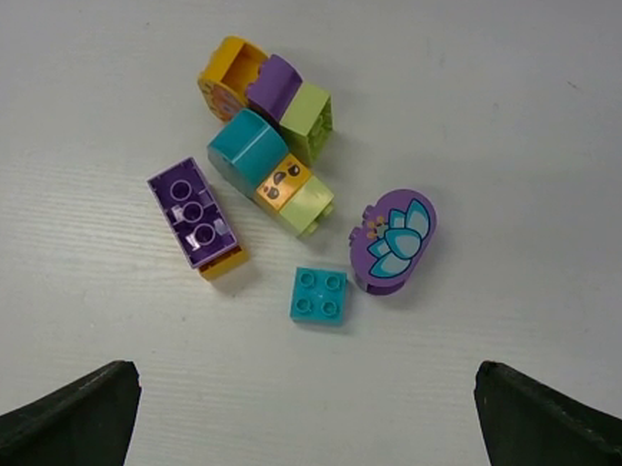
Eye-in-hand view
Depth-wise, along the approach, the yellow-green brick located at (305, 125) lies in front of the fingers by 21.3cm.
